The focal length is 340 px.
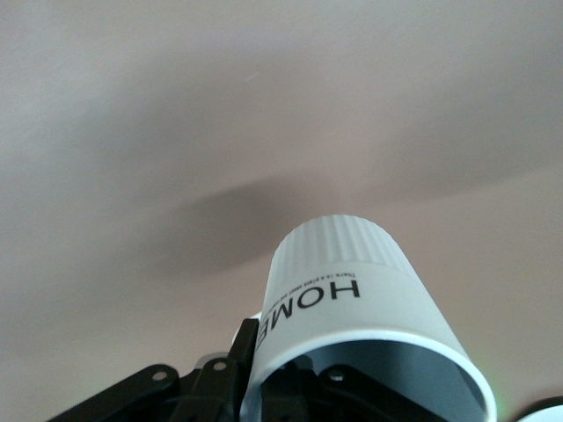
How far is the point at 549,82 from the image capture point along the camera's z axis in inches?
10.85

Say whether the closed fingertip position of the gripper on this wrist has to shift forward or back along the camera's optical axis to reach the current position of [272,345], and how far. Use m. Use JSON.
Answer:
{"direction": "back", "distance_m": 0.051}

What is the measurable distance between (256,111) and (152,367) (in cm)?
22.5

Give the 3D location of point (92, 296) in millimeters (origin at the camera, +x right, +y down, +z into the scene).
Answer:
(-223, 99, 394)

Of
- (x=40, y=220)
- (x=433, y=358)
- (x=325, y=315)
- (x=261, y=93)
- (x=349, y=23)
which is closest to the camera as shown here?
(x=325, y=315)

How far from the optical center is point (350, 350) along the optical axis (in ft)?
0.592

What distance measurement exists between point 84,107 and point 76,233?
13.4cm

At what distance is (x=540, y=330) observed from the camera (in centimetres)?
42.4

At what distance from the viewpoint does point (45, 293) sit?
390 mm

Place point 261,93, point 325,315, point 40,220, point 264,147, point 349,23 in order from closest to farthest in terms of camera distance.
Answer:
point 325,315 → point 349,23 → point 261,93 → point 264,147 → point 40,220

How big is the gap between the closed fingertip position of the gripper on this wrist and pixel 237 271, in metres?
0.218

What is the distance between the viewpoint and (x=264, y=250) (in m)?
0.363

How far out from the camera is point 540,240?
1.163 ft

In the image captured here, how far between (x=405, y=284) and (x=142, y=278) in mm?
330

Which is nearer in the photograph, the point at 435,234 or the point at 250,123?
the point at 250,123

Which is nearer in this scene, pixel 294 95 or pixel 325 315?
pixel 325 315

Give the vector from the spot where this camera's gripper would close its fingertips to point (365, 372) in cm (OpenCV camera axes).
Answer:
(5.2, 2.2, 0.8)

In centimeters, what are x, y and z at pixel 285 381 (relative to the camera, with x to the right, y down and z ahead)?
(0.1, 5.3, 10.6)

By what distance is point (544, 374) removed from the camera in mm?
469

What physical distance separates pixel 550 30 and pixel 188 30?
0.902 ft

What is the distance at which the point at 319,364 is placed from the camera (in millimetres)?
181

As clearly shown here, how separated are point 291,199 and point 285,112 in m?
0.084

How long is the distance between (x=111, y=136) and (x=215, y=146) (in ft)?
0.303

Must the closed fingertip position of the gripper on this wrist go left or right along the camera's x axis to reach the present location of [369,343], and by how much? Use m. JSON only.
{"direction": "right", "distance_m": 0.055}

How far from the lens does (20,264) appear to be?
1.209 ft

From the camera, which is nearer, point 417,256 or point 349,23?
point 349,23

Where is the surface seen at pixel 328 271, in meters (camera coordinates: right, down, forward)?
(0.017, 0.023, 0.131)
